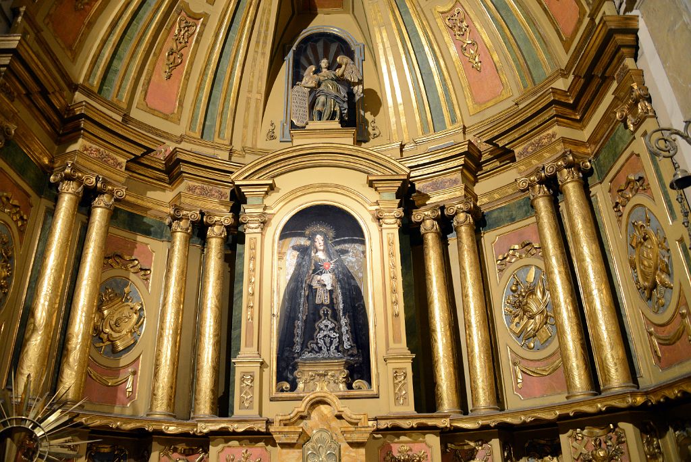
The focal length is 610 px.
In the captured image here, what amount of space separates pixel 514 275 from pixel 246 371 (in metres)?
4.06

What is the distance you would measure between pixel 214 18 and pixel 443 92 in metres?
4.23

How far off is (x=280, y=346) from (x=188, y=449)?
1.76m

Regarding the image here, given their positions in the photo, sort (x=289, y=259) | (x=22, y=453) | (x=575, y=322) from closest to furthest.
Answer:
(x=22, y=453) < (x=575, y=322) < (x=289, y=259)

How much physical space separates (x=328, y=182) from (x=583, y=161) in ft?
12.0

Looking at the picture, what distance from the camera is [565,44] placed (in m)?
8.78

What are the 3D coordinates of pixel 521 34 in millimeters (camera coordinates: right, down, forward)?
(2783, -3115, 9594)

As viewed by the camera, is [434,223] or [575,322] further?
[434,223]

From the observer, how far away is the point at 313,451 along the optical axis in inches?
274

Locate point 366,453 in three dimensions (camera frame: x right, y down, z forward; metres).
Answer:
(0.26, 2.70, 7.37)

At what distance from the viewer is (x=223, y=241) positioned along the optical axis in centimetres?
941

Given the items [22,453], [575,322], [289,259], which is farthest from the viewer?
[289,259]

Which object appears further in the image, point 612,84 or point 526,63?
point 526,63

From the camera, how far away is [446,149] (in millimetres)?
9391

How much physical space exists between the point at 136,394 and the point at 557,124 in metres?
6.93

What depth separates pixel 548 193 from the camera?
8.49 meters

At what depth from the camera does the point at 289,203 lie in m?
9.26

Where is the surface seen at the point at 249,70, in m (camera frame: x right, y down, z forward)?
(-1.75, -2.91, 11.01)

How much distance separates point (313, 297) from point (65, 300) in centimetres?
332

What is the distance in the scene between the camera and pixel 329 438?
7.01m

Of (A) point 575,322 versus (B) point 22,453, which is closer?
(B) point 22,453

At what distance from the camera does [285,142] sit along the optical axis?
10.8 meters

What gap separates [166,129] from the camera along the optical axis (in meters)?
10.1
